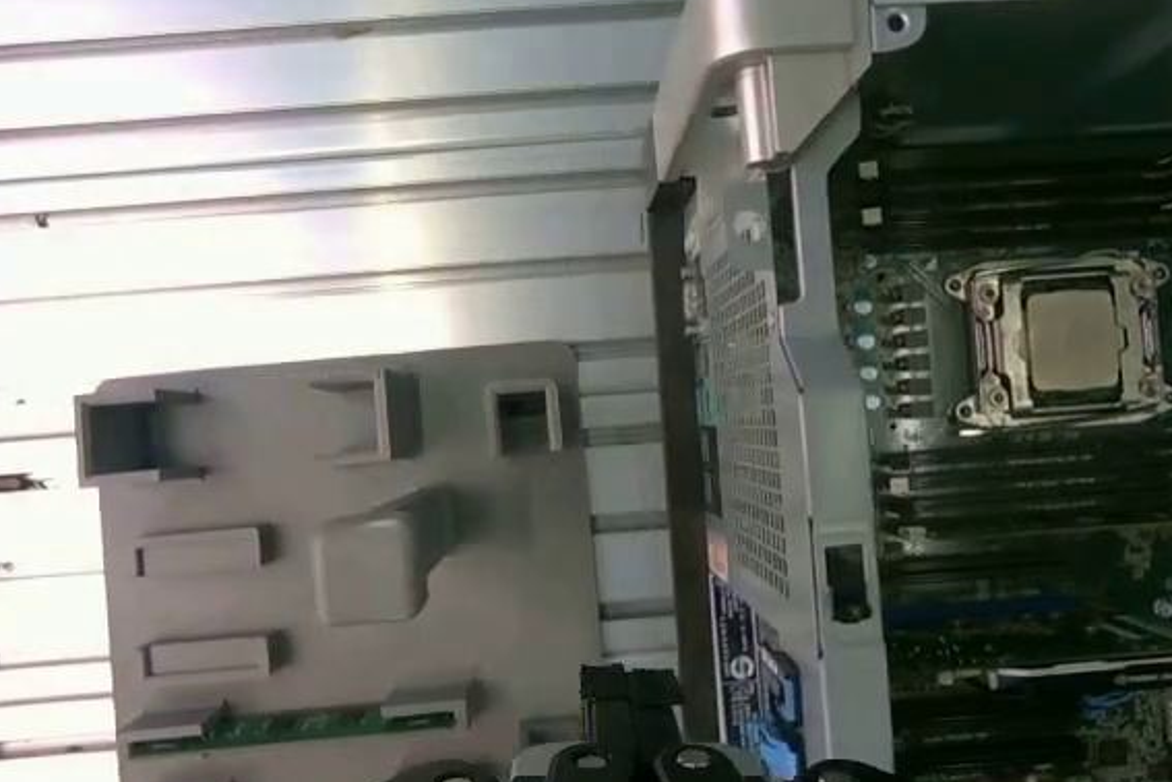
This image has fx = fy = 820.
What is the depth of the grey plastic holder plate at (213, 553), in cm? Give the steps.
Actual size ≈ 21.5 cm
Edge pixels: (111, 613), (595, 568)
Size in pixels = √((595 - 111)² + (613 - 568)²) = 486 px
Depth = focal length × actual size / size in pixels = 820 × 21.5 / 486 = 36.3 cm
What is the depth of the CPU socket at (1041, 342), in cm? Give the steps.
Actual size ≈ 8.4 cm
Edge pixels: (975, 348), (1158, 334)
Size in pixels = √((1158 - 975)² + (348 - 334)²) = 184 px
Depth = focal length × actual size / size in pixels = 820 × 8.4 / 184 = 37.4 cm
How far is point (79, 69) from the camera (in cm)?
37.6
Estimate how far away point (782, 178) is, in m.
0.226
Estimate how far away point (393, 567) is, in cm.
22.8
